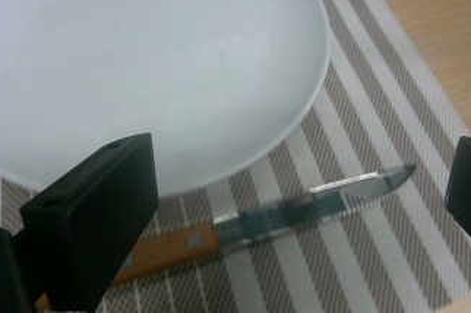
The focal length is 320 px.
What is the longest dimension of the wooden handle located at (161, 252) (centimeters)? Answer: 3.5
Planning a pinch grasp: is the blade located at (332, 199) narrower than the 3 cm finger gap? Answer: yes
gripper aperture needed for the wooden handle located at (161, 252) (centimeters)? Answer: 1.2
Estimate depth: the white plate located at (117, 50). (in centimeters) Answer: 17.9
